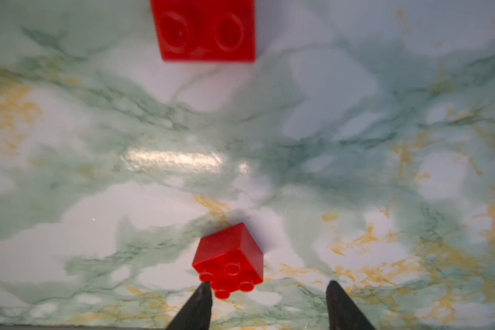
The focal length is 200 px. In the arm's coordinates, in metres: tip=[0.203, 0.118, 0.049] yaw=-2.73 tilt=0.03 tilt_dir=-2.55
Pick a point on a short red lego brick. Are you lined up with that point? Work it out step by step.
Short red lego brick: pixel (227, 263)
Where the gripper would land: (260, 236)
Offset right in the picture ≈ -0.018 m
Offset up in the picture ≈ -0.002 m
Picture right, in the arm's axes = (cos(yaw), sin(yaw)) = (cos(-2.73), sin(-2.73)) = (-0.916, -0.400)
Picture up, in the arm's axes = (-sin(yaw), cos(yaw)) = (0.400, -0.916)
Move = offset right × picture right + offset up × picture up = -0.018 × (-0.916, -0.400) + (-0.002) × (0.400, -0.916) = (0.016, 0.009) m
Goal = tip + move = (0.203, 0.118) + (0.016, 0.009) = (0.219, 0.127) m
Length of the move = √(0.016² + 0.009²) = 0.018 m
Lined up (within 0.02 m)? 0.018 < 0.02, so yes
